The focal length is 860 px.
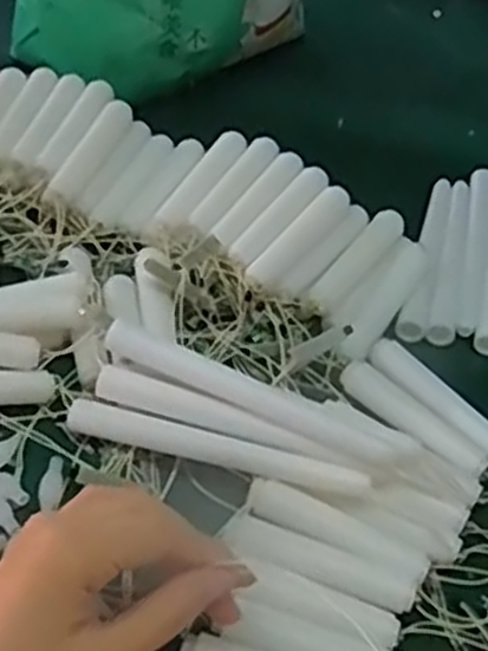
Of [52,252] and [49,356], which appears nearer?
[49,356]

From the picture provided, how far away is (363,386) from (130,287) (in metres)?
0.145

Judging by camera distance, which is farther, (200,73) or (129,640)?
(200,73)

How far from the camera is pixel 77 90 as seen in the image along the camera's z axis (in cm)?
58.2

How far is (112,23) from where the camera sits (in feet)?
1.986

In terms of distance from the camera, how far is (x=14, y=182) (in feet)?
1.782

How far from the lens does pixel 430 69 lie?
74.7 centimetres

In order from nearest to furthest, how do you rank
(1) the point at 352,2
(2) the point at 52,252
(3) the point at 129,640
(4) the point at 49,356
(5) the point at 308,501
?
(3) the point at 129,640 → (5) the point at 308,501 → (4) the point at 49,356 → (2) the point at 52,252 → (1) the point at 352,2

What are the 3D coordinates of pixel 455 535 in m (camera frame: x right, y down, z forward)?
(0.100, 0.099, 0.403)

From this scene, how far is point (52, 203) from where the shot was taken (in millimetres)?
525

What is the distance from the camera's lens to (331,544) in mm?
396

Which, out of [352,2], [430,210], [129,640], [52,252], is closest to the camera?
[129,640]

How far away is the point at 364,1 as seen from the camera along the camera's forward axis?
2.581 ft

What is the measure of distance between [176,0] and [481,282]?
28.1 centimetres

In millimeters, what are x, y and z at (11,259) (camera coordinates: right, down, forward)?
(-140, -40, 520)

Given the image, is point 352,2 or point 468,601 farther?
point 352,2

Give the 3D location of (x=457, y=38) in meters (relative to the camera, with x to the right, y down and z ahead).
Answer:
(0.191, -0.256, 0.765)

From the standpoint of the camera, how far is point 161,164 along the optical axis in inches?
22.06

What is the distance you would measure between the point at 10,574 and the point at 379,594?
165 millimetres

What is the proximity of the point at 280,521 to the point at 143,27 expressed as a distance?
0.370 metres

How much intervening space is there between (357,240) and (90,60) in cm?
26.1

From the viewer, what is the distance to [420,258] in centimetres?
51.9

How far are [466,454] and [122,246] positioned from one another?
23.3 centimetres
